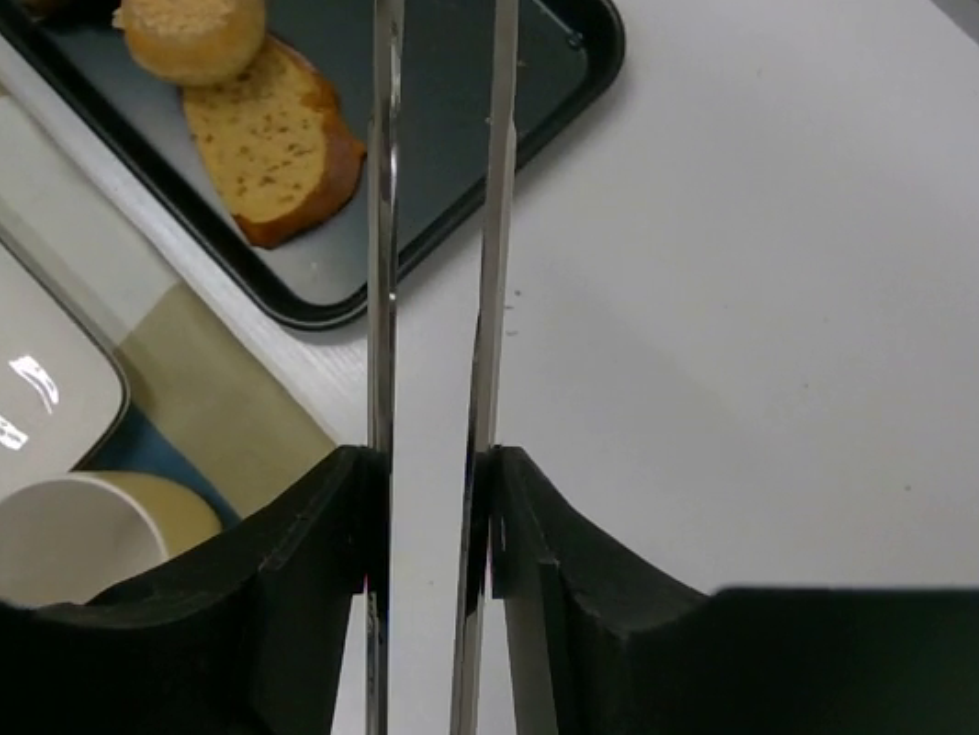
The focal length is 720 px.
**To push the cup aside, should the gripper travel along the left or right part of the frame? Return JSON.**
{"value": "left"}

**Relative to the cup, is the camera's pointing error a leftward one? Return JSON.**
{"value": "no"}

